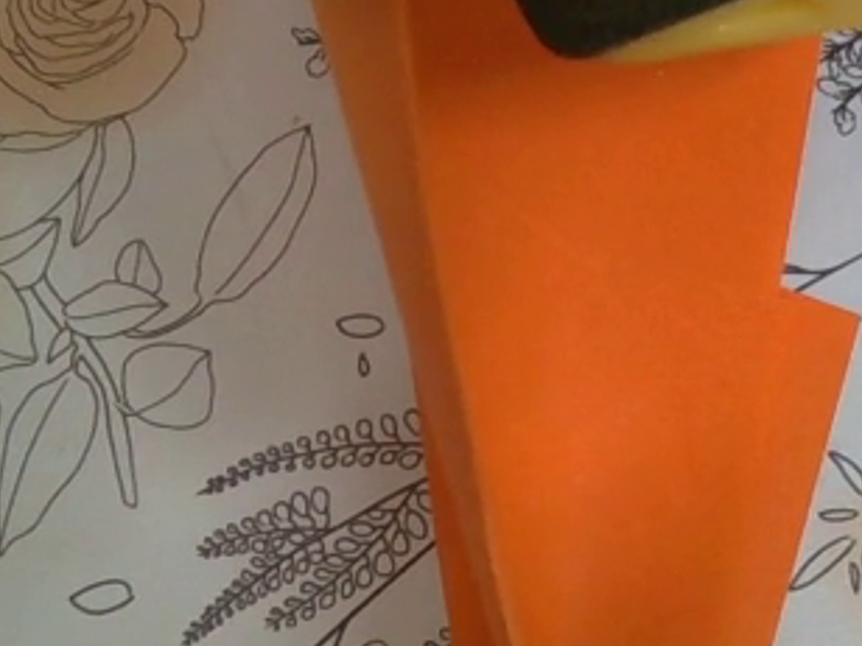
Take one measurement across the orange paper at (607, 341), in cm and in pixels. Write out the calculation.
Actual size ≈ 3.9 cm
Opposite edges: (418, 380), (807, 300)
Size in the image = √((807 − 418)² + (380 − 300)²) = 397 px
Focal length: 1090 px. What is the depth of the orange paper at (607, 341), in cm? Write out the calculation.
Depth = focal length × actual size / size in the image = 1090 × 3.9 / 397 = 10.7 cm
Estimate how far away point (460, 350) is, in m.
0.102
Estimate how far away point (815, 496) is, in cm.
10.4
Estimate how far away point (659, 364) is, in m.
0.105
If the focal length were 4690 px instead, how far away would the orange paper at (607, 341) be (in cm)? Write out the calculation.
Depth = focal length × actual size / size in the image = 4690 × 3.9 / 397 = 46.1 cm
